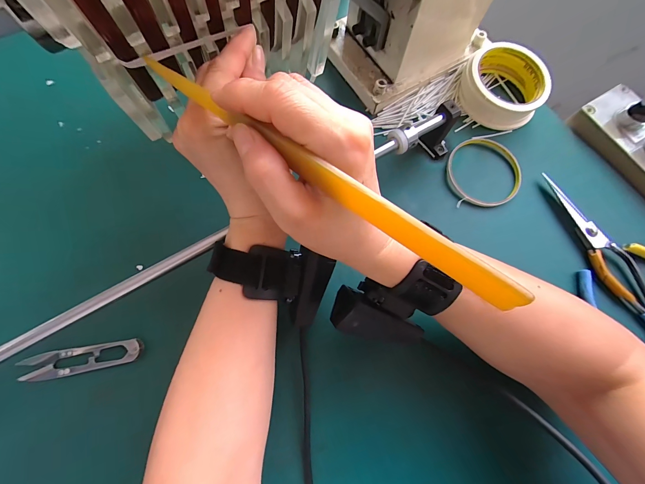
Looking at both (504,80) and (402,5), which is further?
(504,80)

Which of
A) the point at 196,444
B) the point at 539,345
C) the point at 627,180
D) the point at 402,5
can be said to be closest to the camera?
the point at 196,444

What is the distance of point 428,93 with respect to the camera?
0.34 metres

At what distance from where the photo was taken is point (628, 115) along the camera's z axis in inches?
12.38

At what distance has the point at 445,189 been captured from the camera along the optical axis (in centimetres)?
31.2

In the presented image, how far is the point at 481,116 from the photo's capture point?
329mm

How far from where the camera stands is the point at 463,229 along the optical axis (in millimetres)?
307

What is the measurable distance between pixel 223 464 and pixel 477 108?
403mm

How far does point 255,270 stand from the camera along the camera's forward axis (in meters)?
0.19

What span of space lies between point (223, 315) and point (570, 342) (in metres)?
0.22

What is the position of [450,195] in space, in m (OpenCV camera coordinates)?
(0.140, -0.051, 0.310)

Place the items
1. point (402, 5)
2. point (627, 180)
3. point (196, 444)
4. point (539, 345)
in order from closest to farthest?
point (196, 444) < point (539, 345) < point (402, 5) < point (627, 180)

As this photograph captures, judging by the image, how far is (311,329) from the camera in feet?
0.81

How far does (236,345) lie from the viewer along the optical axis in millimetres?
179

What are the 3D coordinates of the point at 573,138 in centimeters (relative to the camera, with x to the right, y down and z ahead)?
(30.3, -12.4, 34.1)

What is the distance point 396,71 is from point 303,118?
0.26m

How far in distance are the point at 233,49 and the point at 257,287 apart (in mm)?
147

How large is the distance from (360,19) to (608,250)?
14.05 inches

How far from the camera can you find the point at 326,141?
0.12m

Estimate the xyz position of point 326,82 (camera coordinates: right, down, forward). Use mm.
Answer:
(5, -199, 353)

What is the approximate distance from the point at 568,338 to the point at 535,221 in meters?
0.18

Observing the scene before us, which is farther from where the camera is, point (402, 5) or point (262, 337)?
point (402, 5)

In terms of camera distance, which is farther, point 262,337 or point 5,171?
point 5,171
